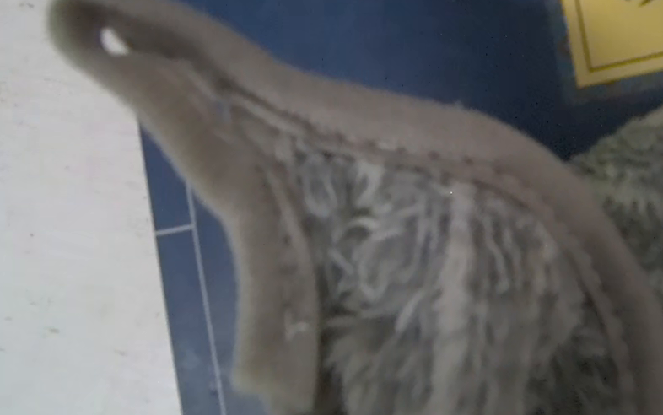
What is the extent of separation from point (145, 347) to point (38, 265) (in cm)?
3.3

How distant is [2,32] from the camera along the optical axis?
0.142 metres

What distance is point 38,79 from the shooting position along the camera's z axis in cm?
14.0

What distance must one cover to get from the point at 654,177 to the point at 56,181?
0.127m

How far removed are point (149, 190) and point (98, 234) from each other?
1.7 centimetres

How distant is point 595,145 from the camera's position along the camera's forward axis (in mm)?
89

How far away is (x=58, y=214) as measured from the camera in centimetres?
14.2

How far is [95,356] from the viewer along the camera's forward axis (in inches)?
5.60

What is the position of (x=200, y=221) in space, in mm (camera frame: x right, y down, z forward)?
(-26, 2, 127)

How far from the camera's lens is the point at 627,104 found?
9.0cm

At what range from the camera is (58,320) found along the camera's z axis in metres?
0.145

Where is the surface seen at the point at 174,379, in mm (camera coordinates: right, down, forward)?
(-33, 34, 135)

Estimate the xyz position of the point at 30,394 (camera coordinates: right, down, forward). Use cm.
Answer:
(-6.8, 3.9, 15.1)

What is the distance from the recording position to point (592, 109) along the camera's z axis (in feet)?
0.300

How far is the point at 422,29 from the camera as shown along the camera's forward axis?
102 millimetres

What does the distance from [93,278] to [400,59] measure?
0.085 meters
